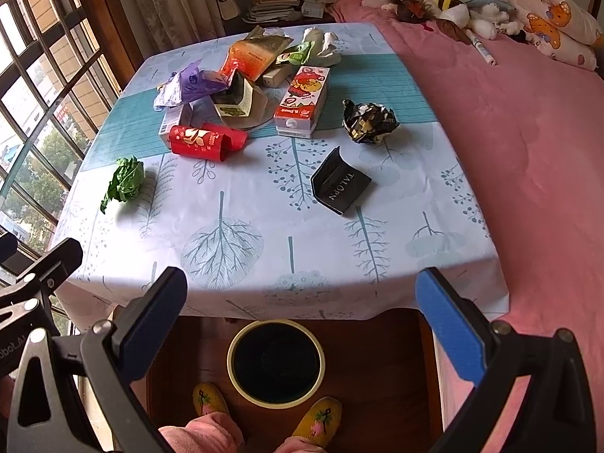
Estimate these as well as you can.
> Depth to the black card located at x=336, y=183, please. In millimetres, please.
roughly 320 mm
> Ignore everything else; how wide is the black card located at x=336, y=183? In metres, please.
roughly 0.056 m
